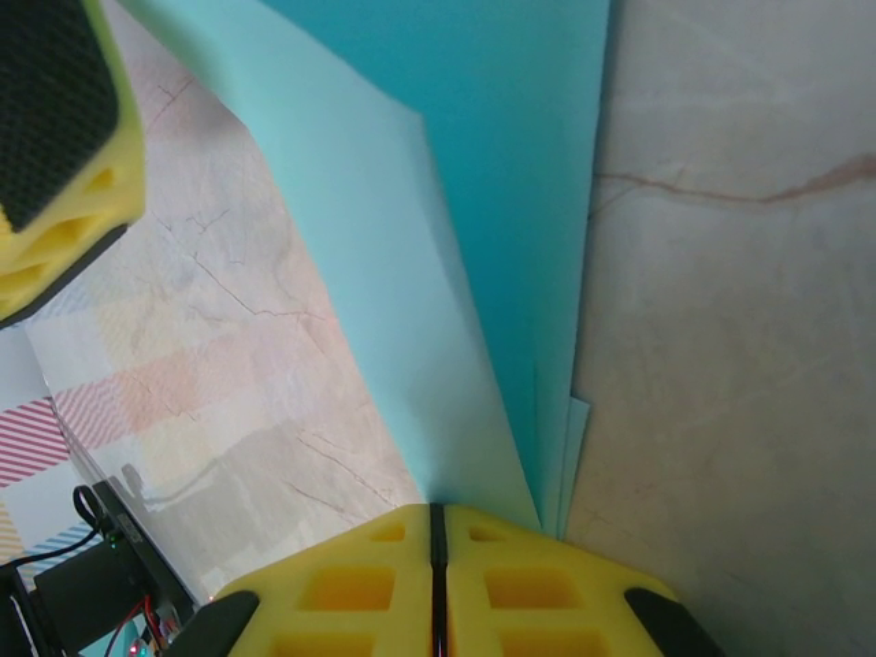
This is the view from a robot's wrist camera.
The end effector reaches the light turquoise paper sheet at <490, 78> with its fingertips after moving 0.005 m right, 0.071 m up and 0.004 m back.
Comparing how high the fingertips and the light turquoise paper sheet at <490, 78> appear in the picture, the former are lower.
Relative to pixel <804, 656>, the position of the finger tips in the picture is higher.
